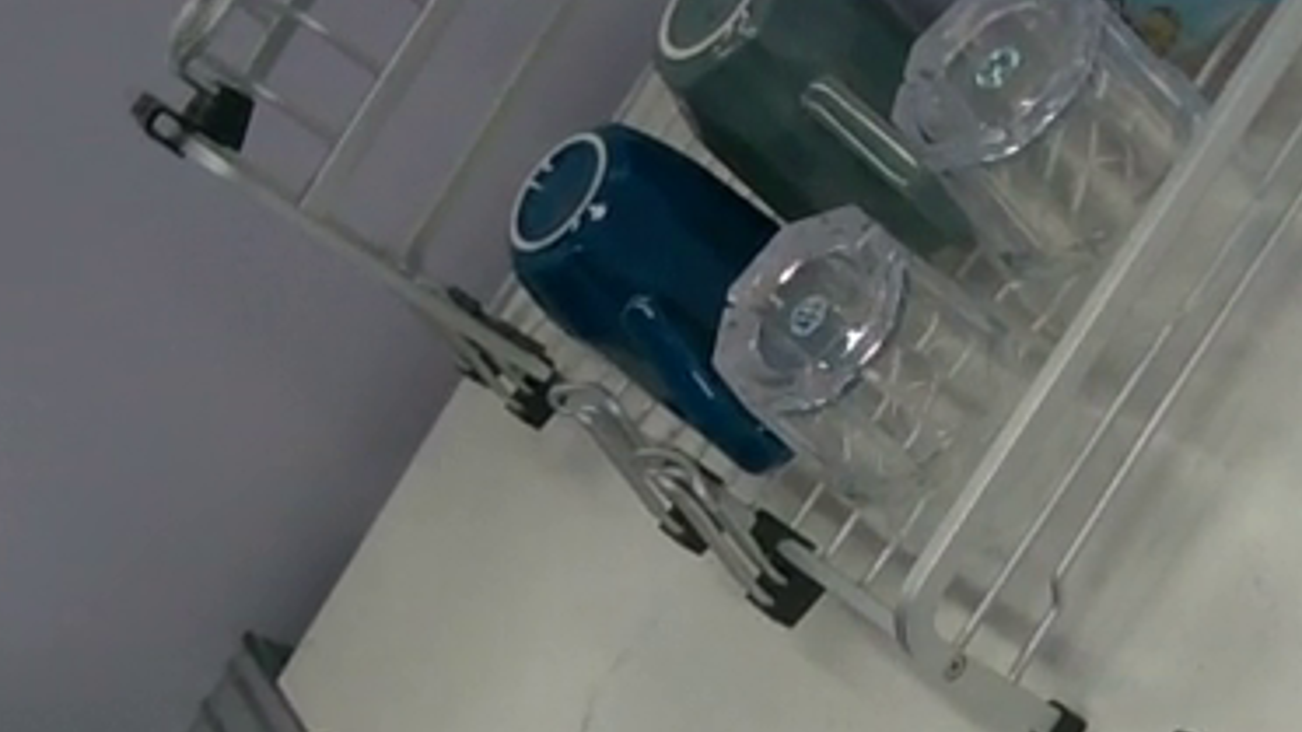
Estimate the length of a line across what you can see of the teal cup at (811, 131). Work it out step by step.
Actual span ≈ 7.1 cm
Edges: (754, 189), (907, 35)
Apparent span = √((907 - 754)² + (189 - 35)²) = 217 px
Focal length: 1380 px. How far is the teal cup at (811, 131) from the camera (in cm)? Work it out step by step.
Distance from the camera = focal length · actual span / apparent span = 1380 · 7.1 / 217 = 45.2 cm
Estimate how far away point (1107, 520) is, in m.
0.46
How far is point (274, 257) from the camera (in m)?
0.75
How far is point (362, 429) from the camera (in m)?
0.82
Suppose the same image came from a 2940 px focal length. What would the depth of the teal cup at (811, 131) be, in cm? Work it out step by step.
Distance from the camera = focal length · actual span / apparent span = 2940 · 7.1 / 217 = 96.2 cm
